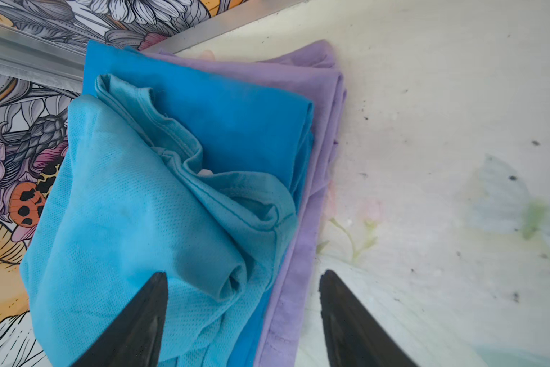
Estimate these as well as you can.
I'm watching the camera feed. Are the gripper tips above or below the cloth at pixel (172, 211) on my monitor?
below

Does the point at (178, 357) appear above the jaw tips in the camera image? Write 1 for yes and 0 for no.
0

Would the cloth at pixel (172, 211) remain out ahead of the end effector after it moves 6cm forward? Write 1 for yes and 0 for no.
0

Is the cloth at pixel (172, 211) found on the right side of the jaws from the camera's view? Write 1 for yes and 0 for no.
0

